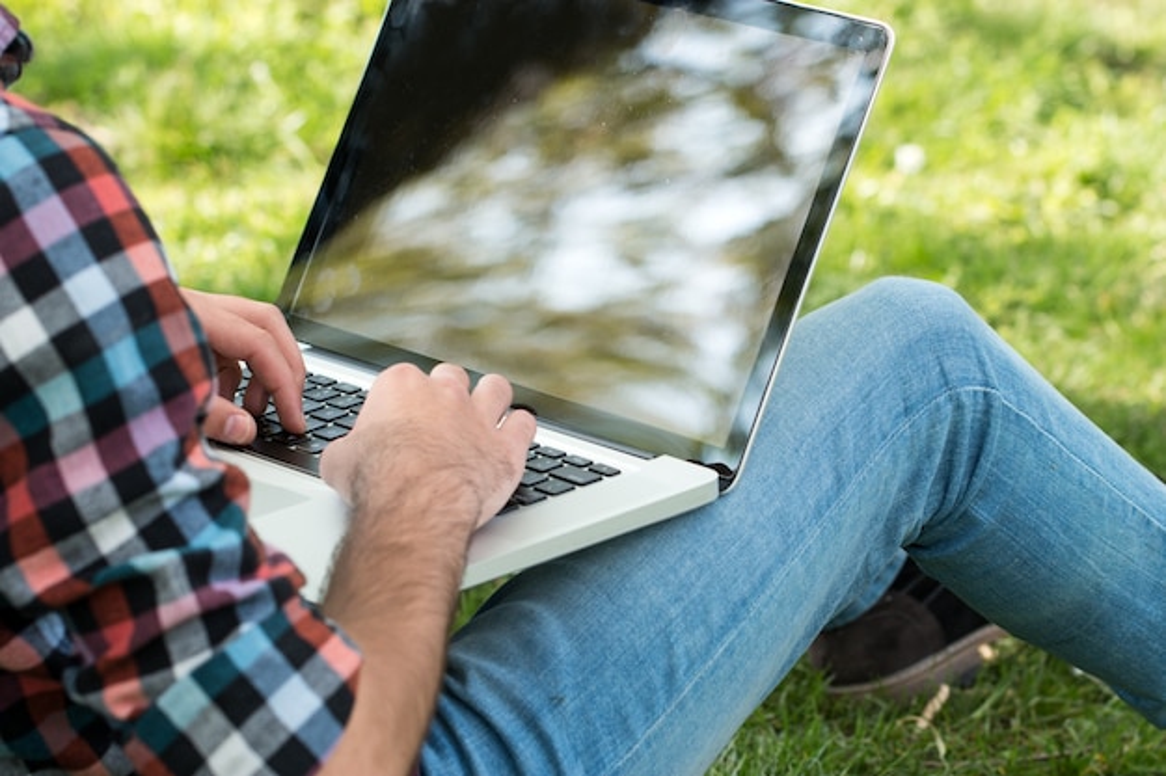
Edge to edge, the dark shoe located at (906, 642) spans 9 centimetres.
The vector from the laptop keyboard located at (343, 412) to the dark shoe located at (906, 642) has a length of 65 centimetres.
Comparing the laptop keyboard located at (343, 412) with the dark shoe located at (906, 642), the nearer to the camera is the laptop keyboard.
